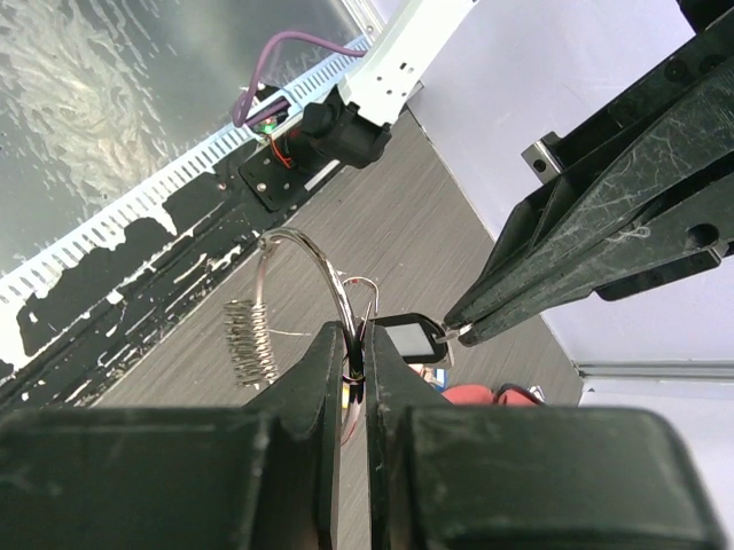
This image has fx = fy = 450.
(1) Given 0.2 metres, is the surface at (321, 142) nearer the camera than that?
Options: No | Yes
Solution: No
(2) What's the spatial distance between the surface at (25, 180) and the surface at (321, 142)?
Options: 0.292 metres | 0.514 metres | 0.906 metres | 1.598 metres
Solution: 0.292 metres
(3) Along the viewing direction, how far away is the surface at (25, 180)?
Options: 0.116 metres | 0.421 metres | 0.221 metres | 0.061 metres
Solution: 0.421 metres
(4) how far the surface at (546, 124) from the surface at (43, 309)
Options: 1.775 metres | 1.136 metres | 0.727 metres
Solution: 0.727 metres
(5) Tell me if the surface at (523, 112) is beyond 0.3 metres from the camera.
Options: No | Yes
Solution: Yes
(6) The surface at (43, 309) and the surface at (474, 264): which of them is farther from the lens?
Options: the surface at (474, 264) | the surface at (43, 309)
Solution: the surface at (474, 264)
(7) What depth does the camera see the surface at (633, 334) at?
Options: 0.904 metres | 1.420 metres
Solution: 0.904 metres
(8) Tell me how far into the scene the surface at (546, 124) sits, measured from the camera.
Options: 0.724 metres | 0.347 metres
Solution: 0.724 metres
